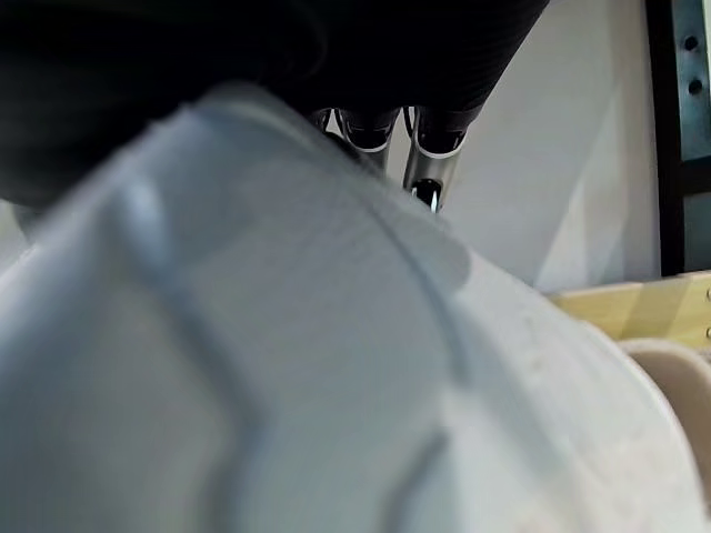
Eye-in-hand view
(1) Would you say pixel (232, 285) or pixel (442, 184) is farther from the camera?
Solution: Pixel (442, 184).
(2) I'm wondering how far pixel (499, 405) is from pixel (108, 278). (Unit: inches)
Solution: 4.2 in.
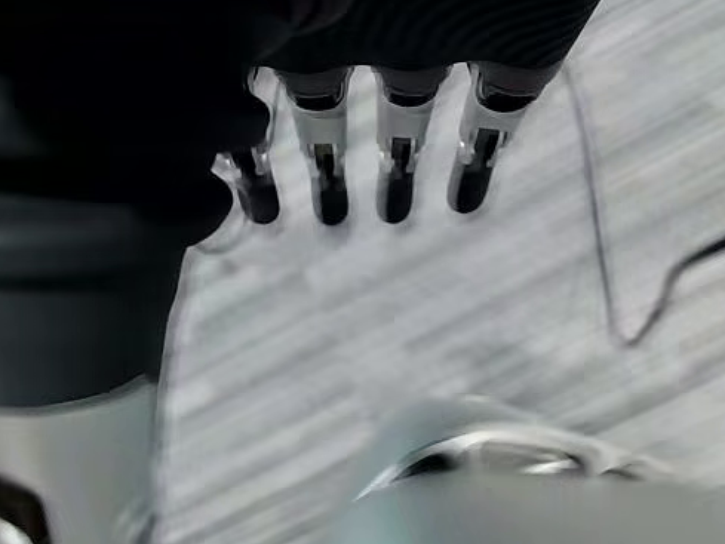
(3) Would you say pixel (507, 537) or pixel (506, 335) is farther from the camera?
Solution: Pixel (506, 335).
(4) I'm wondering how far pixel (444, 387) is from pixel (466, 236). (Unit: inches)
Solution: 8.4 in.
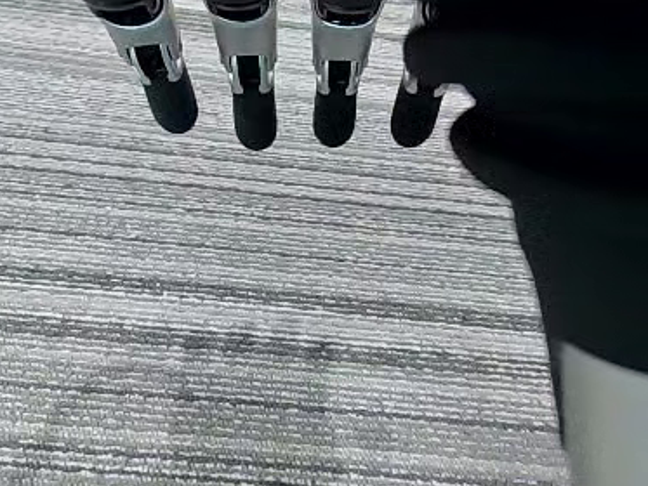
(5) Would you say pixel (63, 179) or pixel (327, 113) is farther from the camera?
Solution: Pixel (63, 179).
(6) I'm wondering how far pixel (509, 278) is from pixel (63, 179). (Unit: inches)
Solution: 11.2 in.
